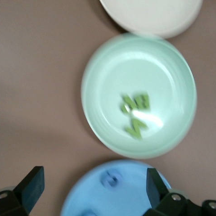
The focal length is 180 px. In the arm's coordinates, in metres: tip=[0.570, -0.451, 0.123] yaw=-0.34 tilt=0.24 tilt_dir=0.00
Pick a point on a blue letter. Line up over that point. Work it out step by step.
Blue letter: pixel (111, 178)
Going straight down, the gripper lands at: (83, 147)
Offset right in the image ~ 0.047 m
Offset up in the image ~ -0.057 m
Image right, in the arm's axes = (cos(yaw), sin(yaw)) = (cos(-0.34), sin(-0.34)) = (0.943, -0.333)
Image up, in the arm's axes = (-sin(yaw), cos(yaw)) = (0.333, 0.943)
Move = offset right * image right + offset up * image up = 0.047 * (0.943, -0.333) + (-0.057) * (0.333, 0.943) = (0.025, -0.069) m
Goal = tip + move = (0.570, -0.451) + (0.025, -0.069) = (0.595, -0.520) m
Distance to move = sqrt(0.025**2 + (-0.069)**2) = 0.073 m
Lined up before the move (within 0.02 m)? 0.073 >= 0.02, so no
